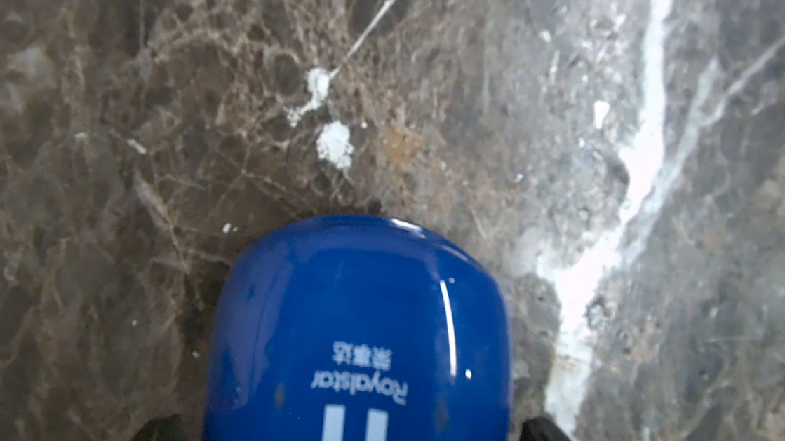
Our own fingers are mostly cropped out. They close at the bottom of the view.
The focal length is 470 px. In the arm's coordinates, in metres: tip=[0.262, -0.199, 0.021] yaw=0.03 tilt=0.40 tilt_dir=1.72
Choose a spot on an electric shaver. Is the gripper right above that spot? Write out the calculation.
Electric shaver: at (353, 336)
Going straight down, the gripper lands at: (351, 438)
Gap right in the image ≈ 0.002 m
Gap up in the image ≈ 0.028 m
Image right, in the arm's axes = (cos(yaw), sin(yaw)) = (cos(0.03), sin(0.03)) = (1.000, 0.030)
Image up, in the arm's axes = (-sin(yaw), cos(yaw)) = (-0.030, 1.000)
Move = gap right × image right + gap up × image up = 0.002 × (1.000, 0.030) + 0.028 × (-0.030, 1.000) = (0.001, 0.028) m
Goal = tip + move = (0.262, -0.199) + (0.001, 0.028) = (0.263, -0.171) m
Length of the move = √(0.001² + 0.028²) = 0.028 m
Lined up (within 0.02 m)? 0.028 ≥ 0.02, so no
